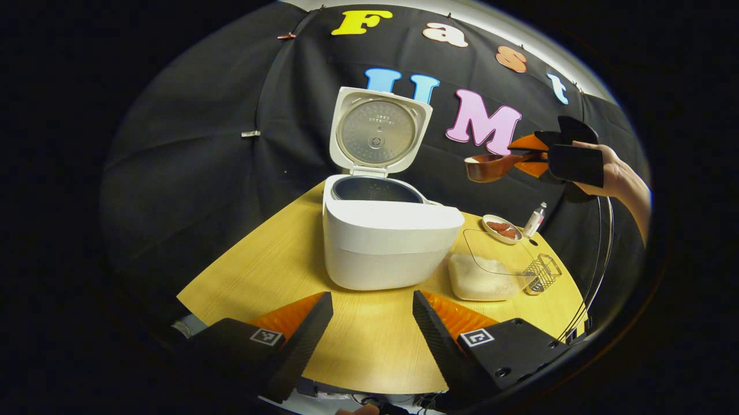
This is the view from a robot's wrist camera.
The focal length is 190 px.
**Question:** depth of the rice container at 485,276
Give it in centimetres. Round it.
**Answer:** 33 centimetres

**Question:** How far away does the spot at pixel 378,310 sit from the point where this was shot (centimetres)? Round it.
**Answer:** 29 centimetres

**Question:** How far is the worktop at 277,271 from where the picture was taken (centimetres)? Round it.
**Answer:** 33 centimetres

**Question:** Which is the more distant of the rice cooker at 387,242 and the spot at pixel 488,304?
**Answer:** the spot at pixel 488,304

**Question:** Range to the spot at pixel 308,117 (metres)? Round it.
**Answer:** 0.72 metres

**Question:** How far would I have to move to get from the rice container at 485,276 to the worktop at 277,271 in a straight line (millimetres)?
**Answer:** 448 millimetres

